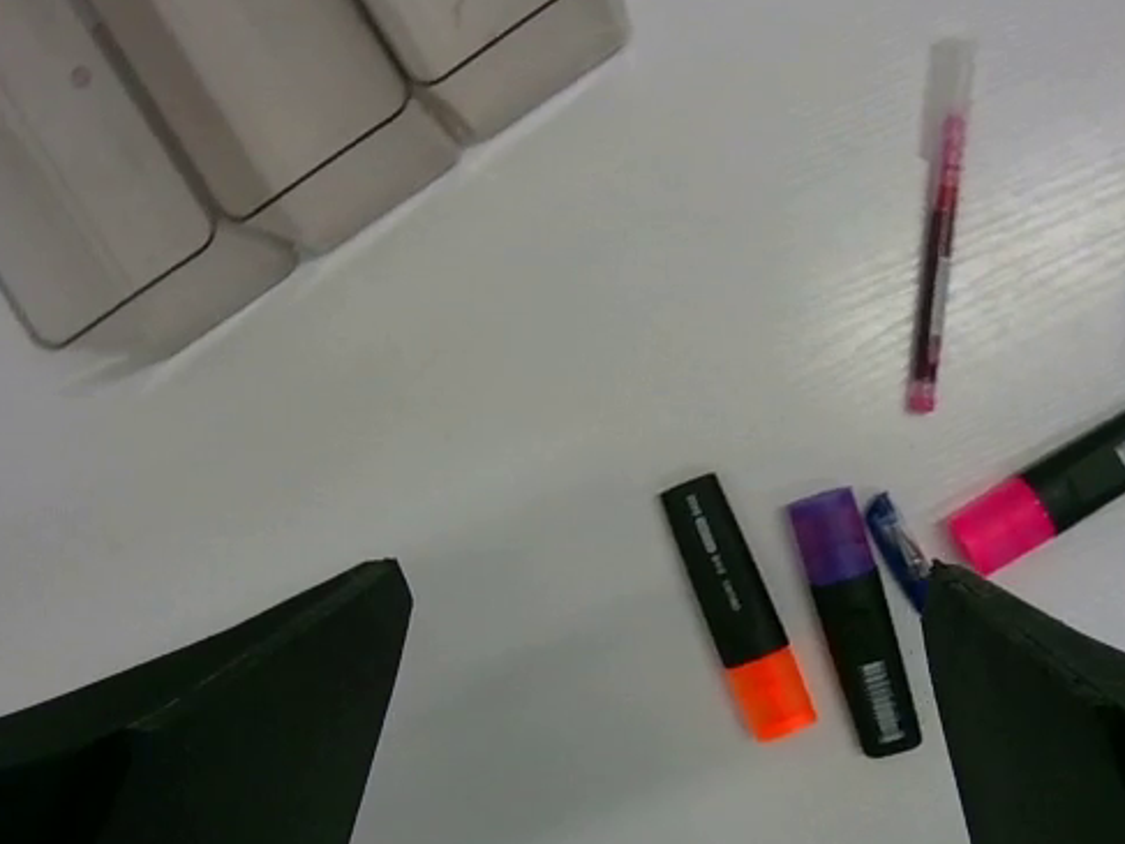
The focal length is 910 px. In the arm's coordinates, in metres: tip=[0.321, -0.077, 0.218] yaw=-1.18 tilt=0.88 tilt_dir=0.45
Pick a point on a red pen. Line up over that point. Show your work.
Red pen: pixel (952, 58)
Where the gripper would land: (719, 522)
Gap right in the image ≈ 0.090 m
Gap up in the image ≈ 0.175 m
Image right, in the arm's axes = (cos(yaw), sin(yaw)) = (cos(-1.18), sin(-1.18)) = (0.381, -0.925)
Image up, in the arm's axes = (-sin(yaw), cos(yaw)) = (0.925, 0.381)
Move = gap right × image right + gap up × image up = 0.090 × (0.381, -0.925) + 0.175 × (0.925, 0.381) = (0.196, -0.017) m
Target = tip + move = (0.321, -0.077) + (0.196, -0.017) = (0.517, -0.094) m
Length of the move = √(0.196² + (-0.017)²) = 0.197 m
Lined up to begin with (within 0.02 m)? 0.197 ≥ 0.02, so no
